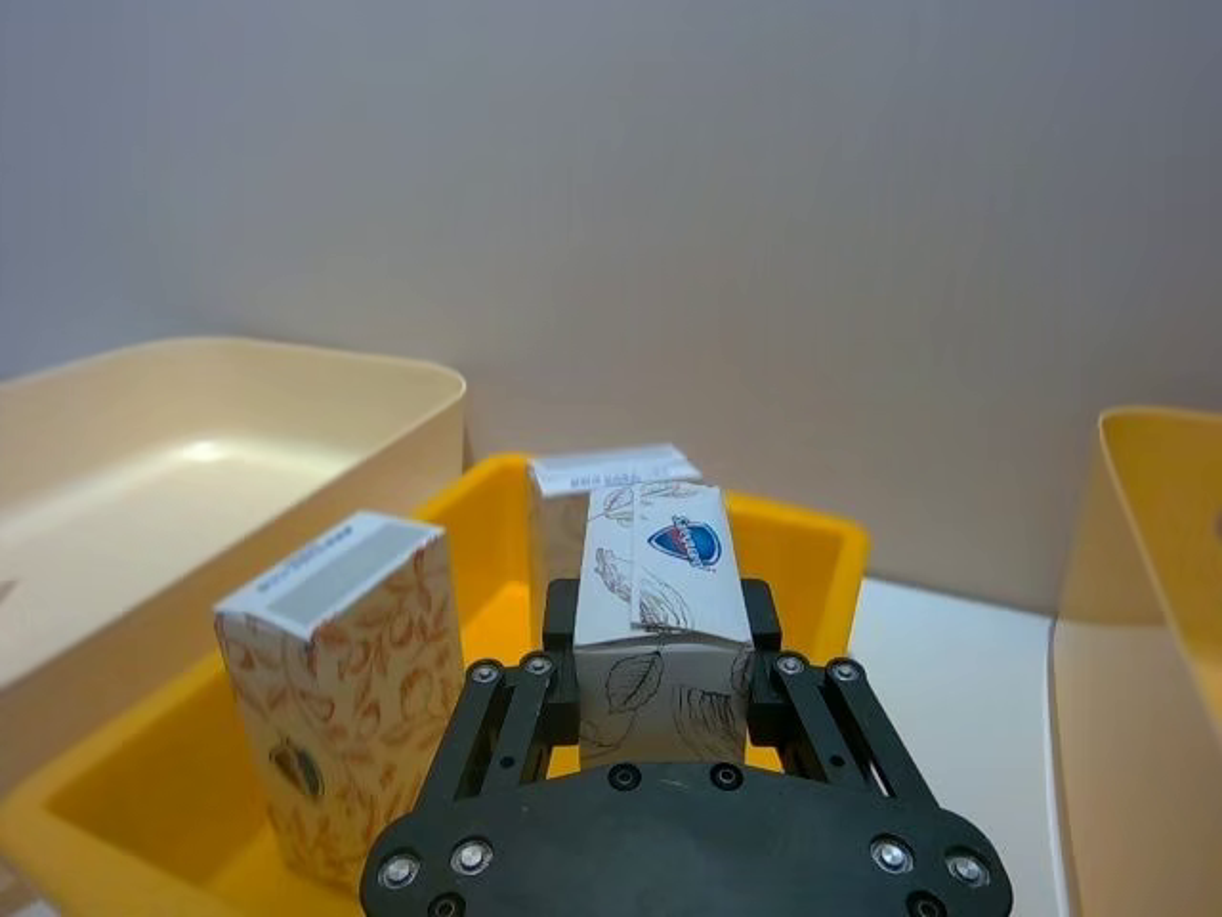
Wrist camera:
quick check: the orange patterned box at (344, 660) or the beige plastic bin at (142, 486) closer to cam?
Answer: The orange patterned box.
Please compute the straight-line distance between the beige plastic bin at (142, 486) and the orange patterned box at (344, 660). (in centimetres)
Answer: 36.2 cm.
